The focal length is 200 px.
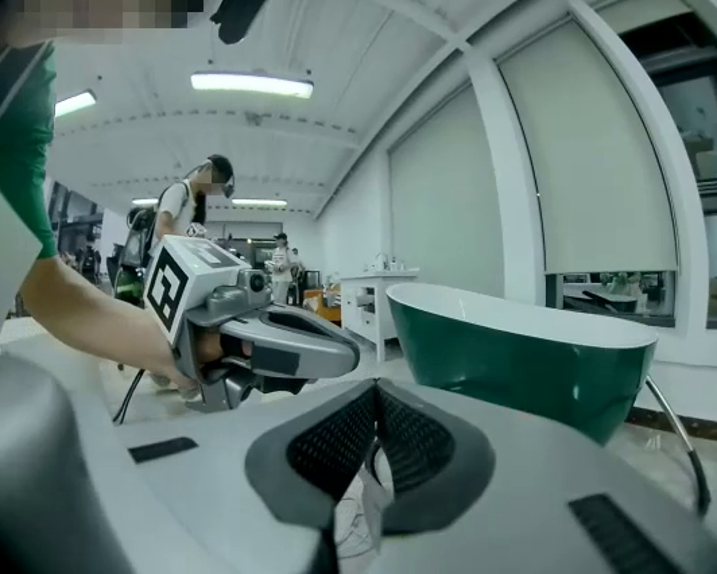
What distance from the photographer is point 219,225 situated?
4624mm

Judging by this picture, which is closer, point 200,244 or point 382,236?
point 200,244

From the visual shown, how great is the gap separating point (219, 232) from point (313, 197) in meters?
2.580

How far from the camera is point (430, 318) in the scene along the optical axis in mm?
757

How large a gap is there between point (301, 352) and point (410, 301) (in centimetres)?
110.3

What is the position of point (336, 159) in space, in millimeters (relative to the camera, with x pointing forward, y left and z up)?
(3267, 429, 2249)

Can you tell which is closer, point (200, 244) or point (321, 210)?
point (200, 244)

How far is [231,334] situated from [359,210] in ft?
10.498

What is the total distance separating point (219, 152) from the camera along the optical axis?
267.6 cm

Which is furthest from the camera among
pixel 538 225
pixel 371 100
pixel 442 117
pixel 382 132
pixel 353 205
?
pixel 353 205

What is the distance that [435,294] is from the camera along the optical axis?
129.2 centimetres

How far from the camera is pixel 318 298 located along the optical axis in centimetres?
293.4

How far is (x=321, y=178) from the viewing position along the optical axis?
3.974 m

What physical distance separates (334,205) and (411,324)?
395.6cm

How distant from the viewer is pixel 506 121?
909 mm

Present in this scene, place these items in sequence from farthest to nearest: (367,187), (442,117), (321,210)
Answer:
(321,210)
(367,187)
(442,117)

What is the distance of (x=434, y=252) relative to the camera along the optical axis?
1867mm

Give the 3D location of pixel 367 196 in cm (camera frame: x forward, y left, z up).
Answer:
(283.4, -11.3, 133.4)

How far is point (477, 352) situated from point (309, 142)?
136.08 inches

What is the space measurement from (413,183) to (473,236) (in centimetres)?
106.5

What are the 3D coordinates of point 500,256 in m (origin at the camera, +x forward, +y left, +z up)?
(1.243, -1.008, 0.214)

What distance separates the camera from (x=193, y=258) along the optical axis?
0.148m

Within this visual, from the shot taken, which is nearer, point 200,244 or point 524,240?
point 200,244
